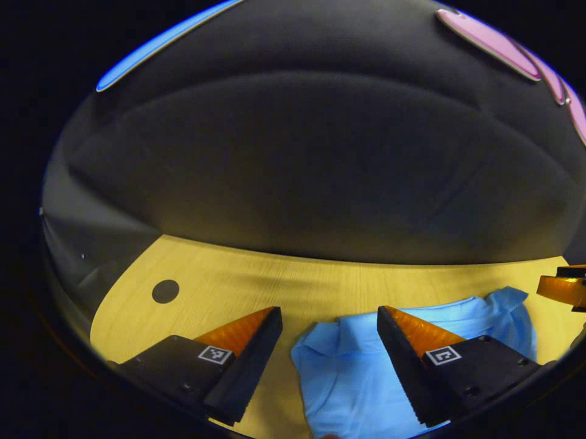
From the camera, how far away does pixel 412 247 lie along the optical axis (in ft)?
0.800

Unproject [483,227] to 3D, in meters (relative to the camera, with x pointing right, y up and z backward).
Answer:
(0.261, -0.011, -0.174)

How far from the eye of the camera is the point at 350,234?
24.5 centimetres

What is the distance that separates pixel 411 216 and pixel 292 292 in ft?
0.657

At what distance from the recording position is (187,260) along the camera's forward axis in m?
0.335

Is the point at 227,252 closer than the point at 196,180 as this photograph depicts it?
No

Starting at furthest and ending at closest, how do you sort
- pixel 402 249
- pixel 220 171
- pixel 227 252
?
pixel 227 252, pixel 402 249, pixel 220 171

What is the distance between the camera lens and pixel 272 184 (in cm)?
19.9

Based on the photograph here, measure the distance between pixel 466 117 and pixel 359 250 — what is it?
0.791 feet

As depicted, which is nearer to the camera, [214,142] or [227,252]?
[214,142]

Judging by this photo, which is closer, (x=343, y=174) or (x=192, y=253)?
(x=343, y=174)

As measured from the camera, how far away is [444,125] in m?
0.101

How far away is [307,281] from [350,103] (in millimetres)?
264

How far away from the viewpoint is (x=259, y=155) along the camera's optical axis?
0.561ft

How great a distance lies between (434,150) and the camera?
12.3 centimetres

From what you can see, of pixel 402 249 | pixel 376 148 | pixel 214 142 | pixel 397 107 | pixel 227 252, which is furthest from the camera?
pixel 227 252

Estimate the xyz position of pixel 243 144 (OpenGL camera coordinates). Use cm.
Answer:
(-4.7, 7.6, -16.4)

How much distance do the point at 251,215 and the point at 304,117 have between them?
6.18 inches

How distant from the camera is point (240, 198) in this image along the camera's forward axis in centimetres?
22.8

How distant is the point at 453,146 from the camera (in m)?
0.113

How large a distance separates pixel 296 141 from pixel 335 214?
10.5cm

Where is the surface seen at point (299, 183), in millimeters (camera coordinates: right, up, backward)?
(6, 41, -190)

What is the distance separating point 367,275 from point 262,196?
0.209m
